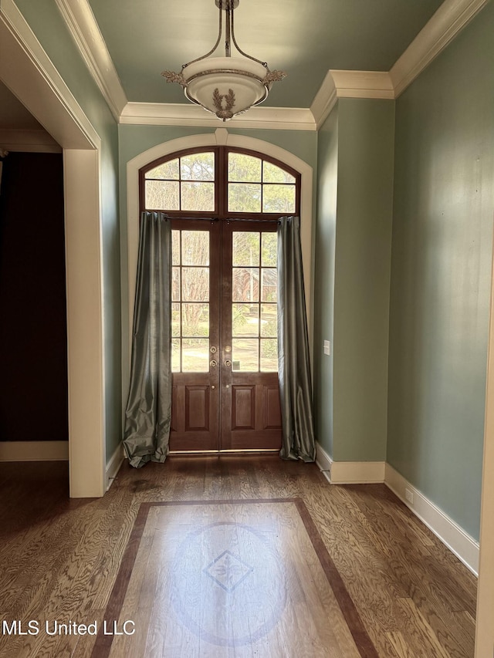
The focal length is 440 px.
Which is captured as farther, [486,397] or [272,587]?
[272,587]

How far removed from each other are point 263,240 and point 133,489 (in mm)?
2569

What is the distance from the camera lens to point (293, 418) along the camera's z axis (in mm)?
4246

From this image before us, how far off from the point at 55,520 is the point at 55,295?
210 cm

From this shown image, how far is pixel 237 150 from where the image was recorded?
424 centimetres

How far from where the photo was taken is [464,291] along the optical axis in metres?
2.53

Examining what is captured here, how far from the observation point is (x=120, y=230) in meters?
4.15

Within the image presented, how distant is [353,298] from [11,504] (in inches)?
122

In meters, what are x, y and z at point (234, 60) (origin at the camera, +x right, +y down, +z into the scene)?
(-0.07, -1.38, 2.24)

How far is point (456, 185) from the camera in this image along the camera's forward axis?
2629 mm

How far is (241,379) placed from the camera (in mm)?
4371

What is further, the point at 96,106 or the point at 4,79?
the point at 96,106

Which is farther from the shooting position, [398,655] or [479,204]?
[479,204]

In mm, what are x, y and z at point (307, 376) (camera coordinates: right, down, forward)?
(587, 463, 4215)

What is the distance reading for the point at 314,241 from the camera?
4.29m

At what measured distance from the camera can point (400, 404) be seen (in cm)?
339

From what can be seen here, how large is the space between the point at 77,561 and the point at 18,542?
0.48m

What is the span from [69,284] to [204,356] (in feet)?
5.03

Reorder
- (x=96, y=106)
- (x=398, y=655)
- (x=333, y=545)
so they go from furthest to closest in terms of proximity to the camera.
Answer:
1. (x=96, y=106)
2. (x=333, y=545)
3. (x=398, y=655)

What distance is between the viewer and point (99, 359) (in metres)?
3.31

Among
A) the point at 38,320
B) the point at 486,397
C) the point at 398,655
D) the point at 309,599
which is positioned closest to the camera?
the point at 486,397

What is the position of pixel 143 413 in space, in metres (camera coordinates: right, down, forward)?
(-0.99, 0.80, 4.15)

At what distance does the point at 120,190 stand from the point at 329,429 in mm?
2920
